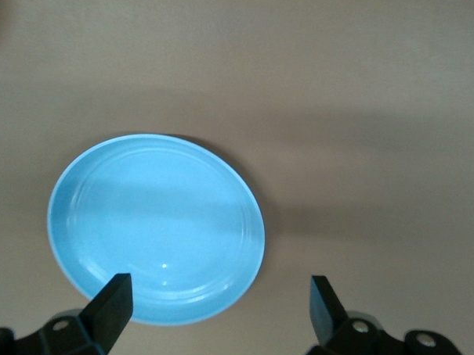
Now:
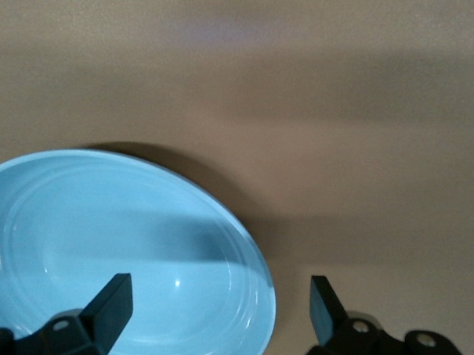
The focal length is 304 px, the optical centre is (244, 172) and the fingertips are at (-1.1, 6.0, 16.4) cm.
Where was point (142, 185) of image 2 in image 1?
[189, 166]
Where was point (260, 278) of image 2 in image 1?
[257, 241]
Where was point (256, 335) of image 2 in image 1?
[242, 280]
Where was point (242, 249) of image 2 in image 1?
[251, 221]
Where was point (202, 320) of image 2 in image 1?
[211, 267]
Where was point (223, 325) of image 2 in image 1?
[224, 272]
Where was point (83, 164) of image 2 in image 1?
[151, 147]
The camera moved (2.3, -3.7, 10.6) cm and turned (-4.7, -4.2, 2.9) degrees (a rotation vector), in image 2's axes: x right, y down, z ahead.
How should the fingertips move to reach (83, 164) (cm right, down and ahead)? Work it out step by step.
Same point in image 1: (151, 147)
Lens distortion: small
Without the rotation = (151, 147) rotated by (4.7, 4.2, -2.9) degrees = (172, 127)
Shift in x = 172 - 83 = 89 px
Pixels from centre = 172 - 244 = -72 px
Depth = (focal length * move right - pixels from centre * move ahead) / shift = (304 * 2.3 - (-72) * 10.6) / 89 = (699.2 - (-763.2)) / 89 = 1462.4 / 89 = 16.4 cm
Right of the camera = (x - centre x) * depth / focal length = (83 - 244) * 16.4 / 304 = -8.7 cm
Down from the camera = (y - centre y) * depth / focal length = (164 - 172) * 16.4 / 304 = -0.4 cm
From the fingertips = (right, down, depth) - fingertips = (-8.7, -0.4, 16.4) - (-1.1, 6.0, 16.4) = (-7.6, -6.4, 0.0) cm
If I closed now, would that point be between the fingertips? no
